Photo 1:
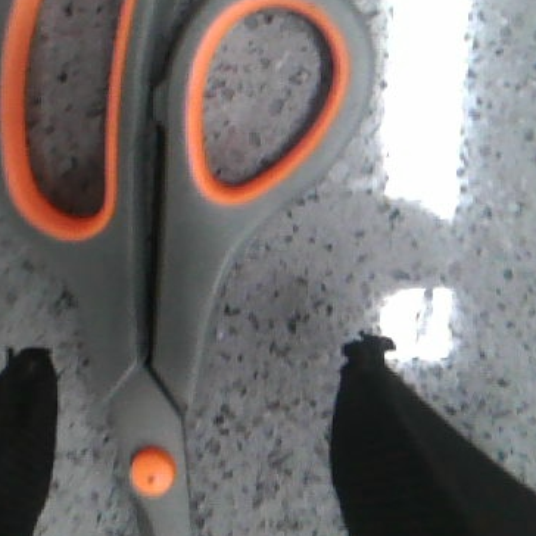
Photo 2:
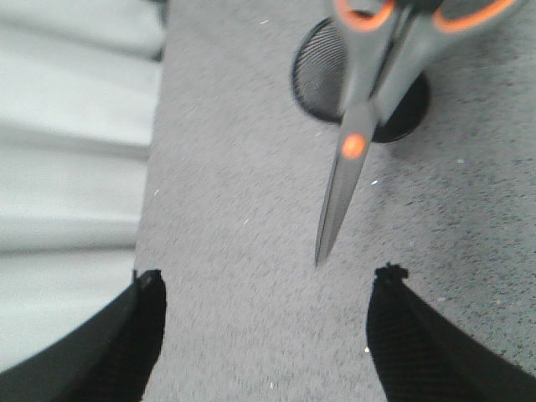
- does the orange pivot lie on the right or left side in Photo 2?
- right
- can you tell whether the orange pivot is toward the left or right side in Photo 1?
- left
